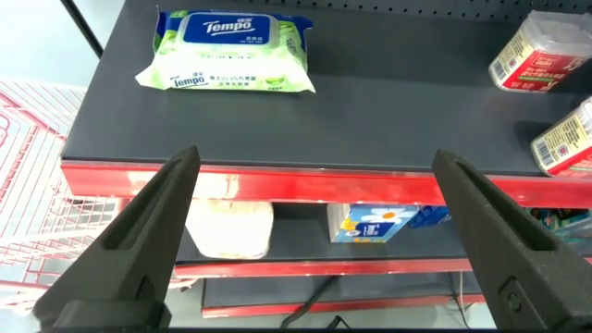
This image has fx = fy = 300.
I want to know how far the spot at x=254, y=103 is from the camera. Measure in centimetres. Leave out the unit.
37.5
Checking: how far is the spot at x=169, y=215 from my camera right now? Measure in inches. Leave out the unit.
3.8
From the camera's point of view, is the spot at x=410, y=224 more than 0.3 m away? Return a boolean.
True
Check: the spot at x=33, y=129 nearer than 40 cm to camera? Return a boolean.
False
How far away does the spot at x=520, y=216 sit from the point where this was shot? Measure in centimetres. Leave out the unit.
8.9
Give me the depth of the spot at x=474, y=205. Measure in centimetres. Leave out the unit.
9.7
